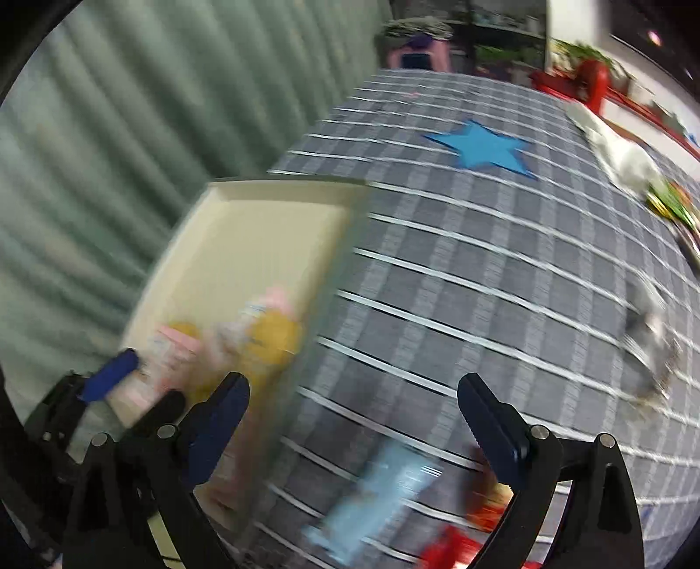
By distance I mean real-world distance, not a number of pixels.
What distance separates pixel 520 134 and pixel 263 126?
1.963ft

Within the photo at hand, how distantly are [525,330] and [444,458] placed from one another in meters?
0.102

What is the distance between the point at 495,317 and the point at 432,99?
343mm

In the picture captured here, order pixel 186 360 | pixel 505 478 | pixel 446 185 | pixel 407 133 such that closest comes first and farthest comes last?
pixel 505 478
pixel 186 360
pixel 446 185
pixel 407 133

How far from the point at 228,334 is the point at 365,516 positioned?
6.54 inches

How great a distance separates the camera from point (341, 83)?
0.795 meters

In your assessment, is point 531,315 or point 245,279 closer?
point 531,315

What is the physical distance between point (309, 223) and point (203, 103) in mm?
462

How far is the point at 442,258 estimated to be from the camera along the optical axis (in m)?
0.201

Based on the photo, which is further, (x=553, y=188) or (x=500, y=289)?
(x=553, y=188)

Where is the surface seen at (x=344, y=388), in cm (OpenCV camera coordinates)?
(-0.5, 6.1, 17.8)

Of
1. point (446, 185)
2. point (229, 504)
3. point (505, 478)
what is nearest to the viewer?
point (505, 478)

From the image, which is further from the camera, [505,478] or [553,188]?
[553,188]

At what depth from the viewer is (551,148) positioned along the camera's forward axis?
22.5cm

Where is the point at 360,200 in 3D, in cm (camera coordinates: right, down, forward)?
(0.7, -8.1, 21.3)

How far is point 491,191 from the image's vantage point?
214 mm

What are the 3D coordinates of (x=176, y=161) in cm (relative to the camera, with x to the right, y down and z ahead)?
(-35.5, -27.8, 40.7)

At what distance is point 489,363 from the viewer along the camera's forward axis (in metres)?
0.160

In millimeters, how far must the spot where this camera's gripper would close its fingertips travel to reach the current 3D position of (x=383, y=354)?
56

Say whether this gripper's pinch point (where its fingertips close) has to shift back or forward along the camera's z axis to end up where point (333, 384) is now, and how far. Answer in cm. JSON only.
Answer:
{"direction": "forward", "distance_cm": 5.2}

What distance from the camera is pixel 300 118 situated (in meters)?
0.680

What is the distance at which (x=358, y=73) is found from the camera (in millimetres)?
860

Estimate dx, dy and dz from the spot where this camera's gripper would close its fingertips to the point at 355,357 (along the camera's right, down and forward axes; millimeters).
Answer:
(1, 4, 56)

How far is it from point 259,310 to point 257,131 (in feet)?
1.915

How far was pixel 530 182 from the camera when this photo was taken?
210 mm

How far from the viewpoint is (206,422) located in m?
0.072

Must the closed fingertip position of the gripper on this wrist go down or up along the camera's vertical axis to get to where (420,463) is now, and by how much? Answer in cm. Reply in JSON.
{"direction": "down", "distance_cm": 6.7}
